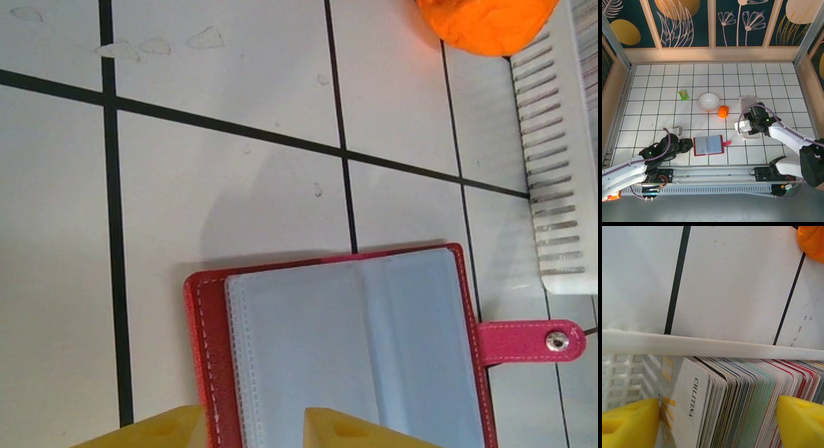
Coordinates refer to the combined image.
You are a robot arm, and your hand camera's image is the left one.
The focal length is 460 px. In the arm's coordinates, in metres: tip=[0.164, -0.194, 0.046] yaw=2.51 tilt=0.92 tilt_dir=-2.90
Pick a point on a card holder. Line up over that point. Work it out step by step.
Card holder: pixel (341, 363)
Going straight down, the gripper lands at: (161, 410)
Offset right in the picture ≈ 0.064 m
Offset up in the picture ≈ 0.011 m
Picture right, in the arm's axes = (cos(yaw), sin(yaw)) = (cos(2.51), sin(2.51)) = (-0.807, 0.590)
Picture up, in the arm's axes = (-sin(yaw), cos(yaw)) = (-0.590, -0.807)
Move = offset right · picture right + offset up · picture up = 0.064 · (-0.807, 0.590) + 0.011 · (-0.590, -0.807) = (-0.058, 0.029) m
Target = tip + move = (0.164, -0.194) + (-0.058, 0.029) = (0.106, -0.165) m
Length of the move = √((-0.058)² + 0.029²) = 0.065 m
Lined up before moving (within 0.02 m)? 0.065 ≥ 0.02, so no
